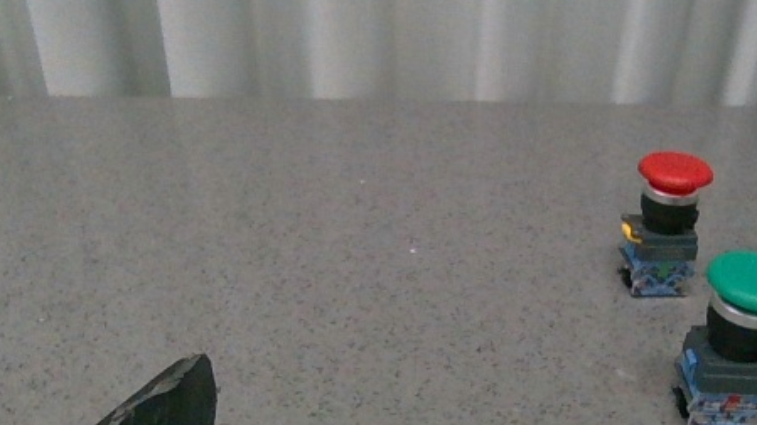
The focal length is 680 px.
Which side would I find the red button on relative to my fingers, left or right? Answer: Right, as far as I can tell.
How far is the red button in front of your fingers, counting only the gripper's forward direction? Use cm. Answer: Approx. 24.0cm.
